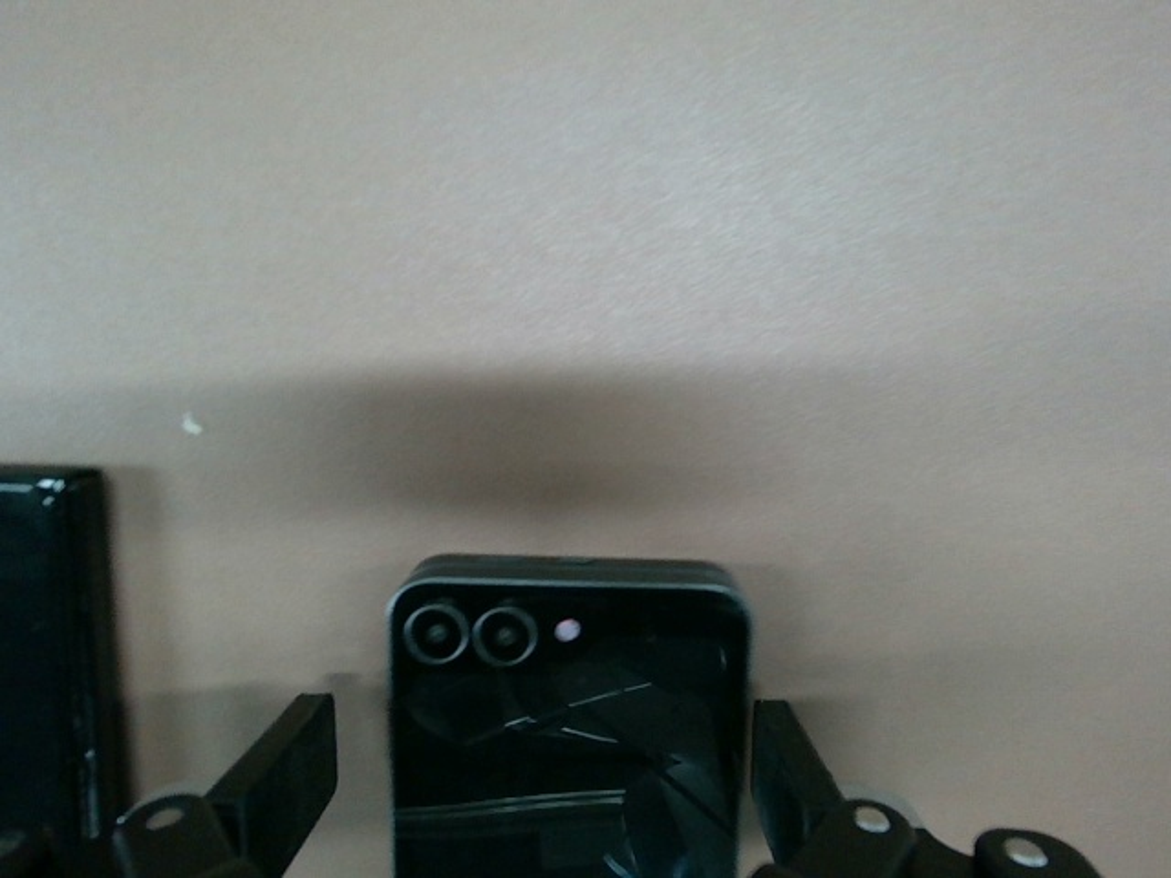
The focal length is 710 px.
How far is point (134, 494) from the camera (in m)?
0.147
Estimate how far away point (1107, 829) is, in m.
0.159
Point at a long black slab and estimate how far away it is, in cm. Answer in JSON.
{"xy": [46, 659], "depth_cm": 14.1}
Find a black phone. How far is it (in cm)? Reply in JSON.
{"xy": [569, 723], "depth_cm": 14.0}
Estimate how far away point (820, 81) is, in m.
0.135
